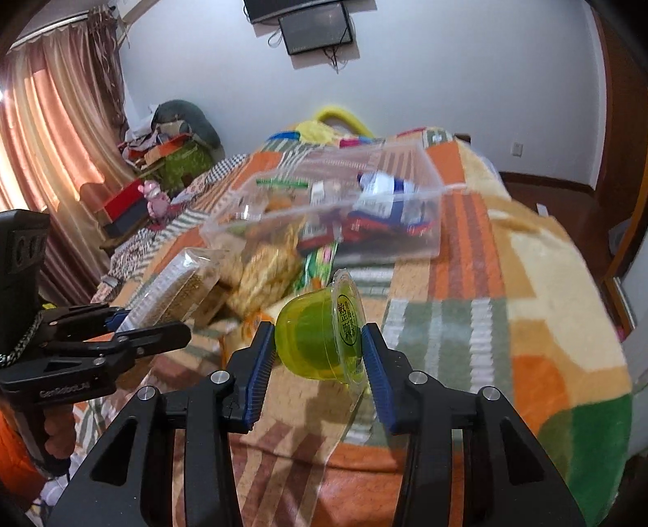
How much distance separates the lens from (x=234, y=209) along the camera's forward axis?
24.8 centimetres

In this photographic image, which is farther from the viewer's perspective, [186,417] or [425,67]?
[425,67]

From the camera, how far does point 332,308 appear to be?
9.7 cm

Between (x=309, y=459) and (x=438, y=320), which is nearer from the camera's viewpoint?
(x=309, y=459)

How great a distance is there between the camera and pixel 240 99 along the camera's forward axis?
4.594ft

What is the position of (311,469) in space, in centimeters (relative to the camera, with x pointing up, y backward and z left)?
(-12.0, -11.1, 0.6)

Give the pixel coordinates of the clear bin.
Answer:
(405, 243)

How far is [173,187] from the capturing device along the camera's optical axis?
1.449m

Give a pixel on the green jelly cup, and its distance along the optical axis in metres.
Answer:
[319,337], 0.095 metres

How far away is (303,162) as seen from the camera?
2.087 feet

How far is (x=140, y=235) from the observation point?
86.1 centimetres

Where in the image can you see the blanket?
(540, 259)

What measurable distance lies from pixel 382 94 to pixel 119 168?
1.887 meters

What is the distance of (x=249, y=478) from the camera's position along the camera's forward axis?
0.368ft

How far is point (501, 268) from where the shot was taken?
0.591ft

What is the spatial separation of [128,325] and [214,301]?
0.101 meters

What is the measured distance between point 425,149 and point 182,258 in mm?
633

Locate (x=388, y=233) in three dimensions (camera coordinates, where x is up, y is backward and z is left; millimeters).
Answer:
(27, -222, -58)

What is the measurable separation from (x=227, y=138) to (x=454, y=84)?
1.599 metres

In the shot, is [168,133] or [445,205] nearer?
[445,205]
